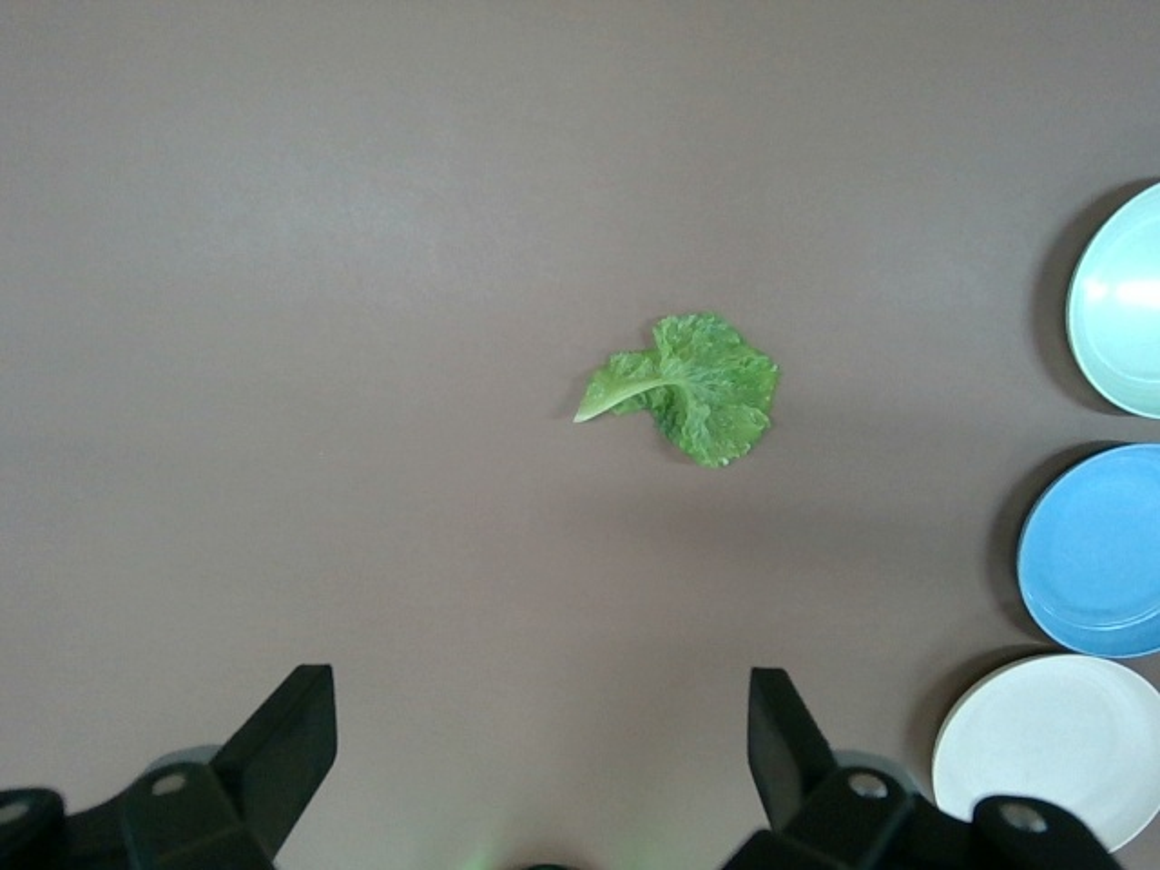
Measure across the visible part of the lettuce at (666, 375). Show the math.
True size ≈ 14.6 cm
Opposite edges: (610, 356), (771, 412)
Size in the image = √((771 − 610)² + (412 − 356)²) = 170 px
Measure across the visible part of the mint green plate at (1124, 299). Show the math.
True size ≈ 15.3 cm
Opposite edges: (1112, 214), (1112, 403)
Size in the image = 403 − 214 = 189 px
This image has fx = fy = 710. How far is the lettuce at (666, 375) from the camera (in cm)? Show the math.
Depth = focal length × true size ÷ size in the image = 710 × 14.6 ÷ 170 = 61.0 cm
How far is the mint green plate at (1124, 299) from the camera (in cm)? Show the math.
Depth = focal length × true size ÷ size in the image = 710 × 15.3 ÷ 189 = 57.5 cm
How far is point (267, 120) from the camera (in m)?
0.562
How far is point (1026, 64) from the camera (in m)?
0.558
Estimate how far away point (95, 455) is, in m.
0.613
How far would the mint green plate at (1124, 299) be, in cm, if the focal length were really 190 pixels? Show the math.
Depth = focal length × true size ÷ size in the image = 190 × 15.3 ÷ 189 = 15.4 cm
